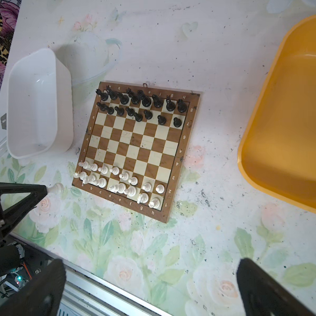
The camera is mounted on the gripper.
**Question:** What's the spacing between the jaw tips and the yellow tray located at 313,123? Use inches. Tell me briefly.
**Answer:** Estimated at 13.5 in.

